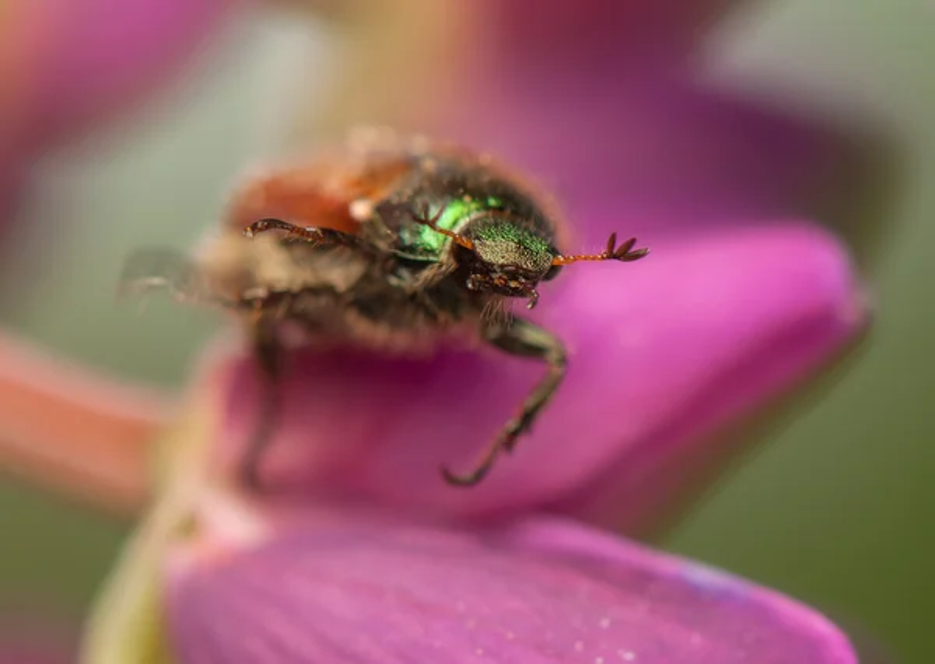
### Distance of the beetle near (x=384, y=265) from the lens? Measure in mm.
~39 mm

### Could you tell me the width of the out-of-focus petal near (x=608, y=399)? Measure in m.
~0.005 m

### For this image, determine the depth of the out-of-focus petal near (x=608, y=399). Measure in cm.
~4.1 cm

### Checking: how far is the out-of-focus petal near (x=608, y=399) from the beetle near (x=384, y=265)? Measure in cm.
~0.5 cm

